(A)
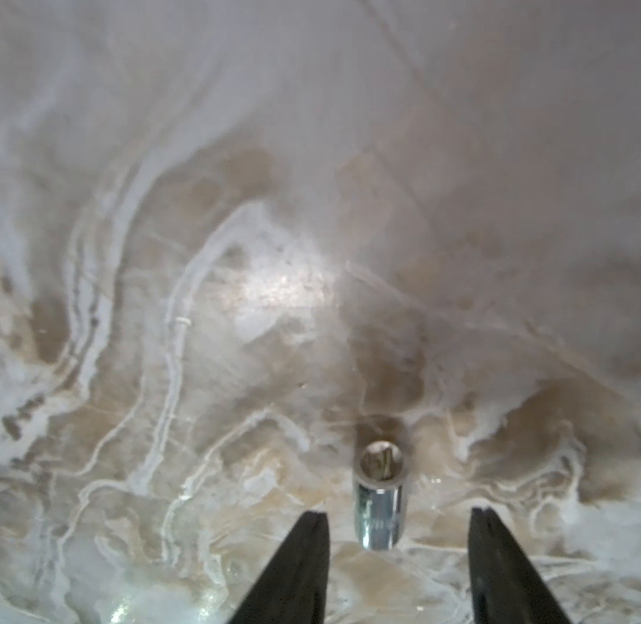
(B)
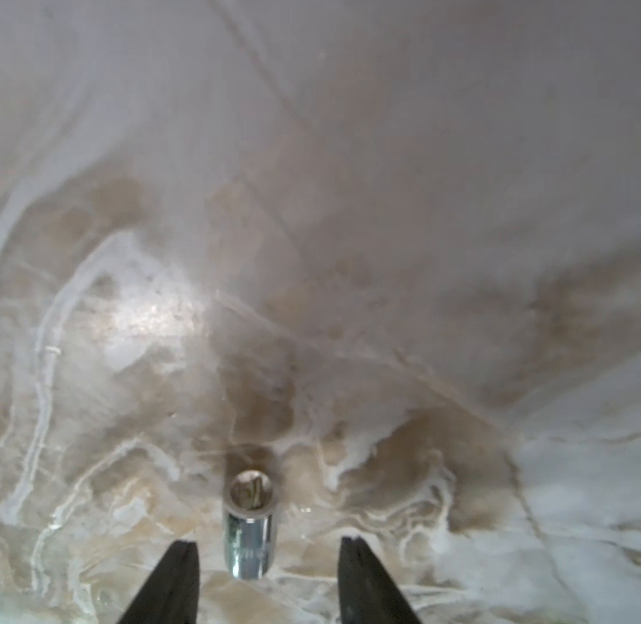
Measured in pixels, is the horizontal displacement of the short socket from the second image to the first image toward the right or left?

right

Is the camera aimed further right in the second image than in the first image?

yes

